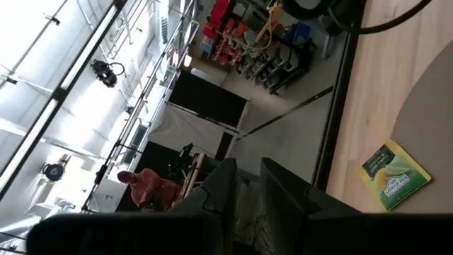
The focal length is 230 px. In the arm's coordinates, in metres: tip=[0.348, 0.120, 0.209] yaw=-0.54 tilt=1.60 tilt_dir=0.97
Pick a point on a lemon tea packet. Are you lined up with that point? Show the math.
Lemon tea packet: at (393, 176)
Spot straight below the gripper: below the picture
Offset right in the picture ≈ 0.020 m
Offset up in the picture ≈ 0.149 m
Picture right, in the arm's axes = (cos(yaw), sin(yaw)) = (cos(-0.54), sin(-0.54)) = (0.858, -0.514)
Picture up, in the arm's axes = (-sin(yaw), cos(yaw)) = (0.514, 0.858)
Move = offset right × picture right + offset up × picture up = 0.020 × (0.858, -0.514) + 0.149 × (0.514, 0.858) = (0.094, 0.118) m
Goal = tip + move = (0.348, 0.120) + (0.094, 0.118) = (0.442, 0.238) m
Length of the move = √(0.094² + 0.118²) = 0.151 m
Lined up (within 0.02 m)? 0.151 ≥ 0.02, so no
